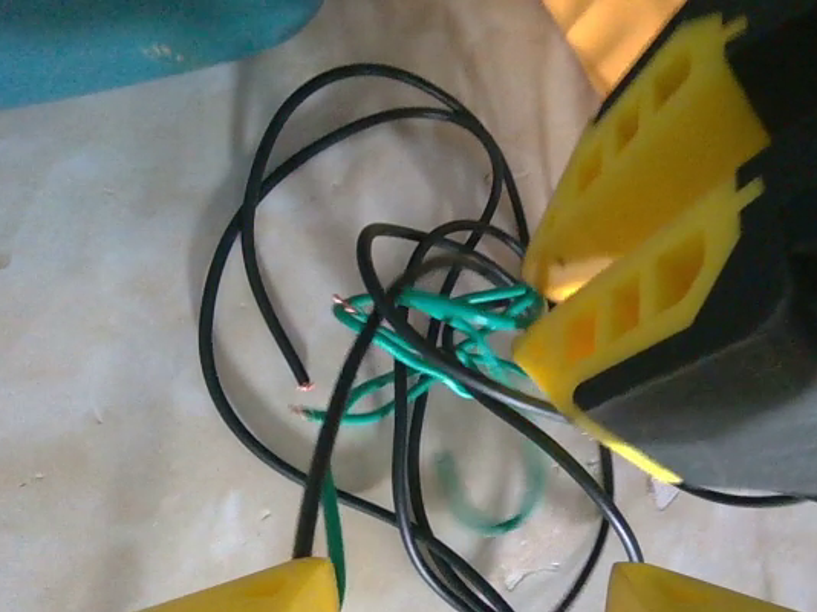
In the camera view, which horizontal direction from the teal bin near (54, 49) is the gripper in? right
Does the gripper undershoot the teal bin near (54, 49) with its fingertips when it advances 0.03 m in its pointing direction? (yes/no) yes
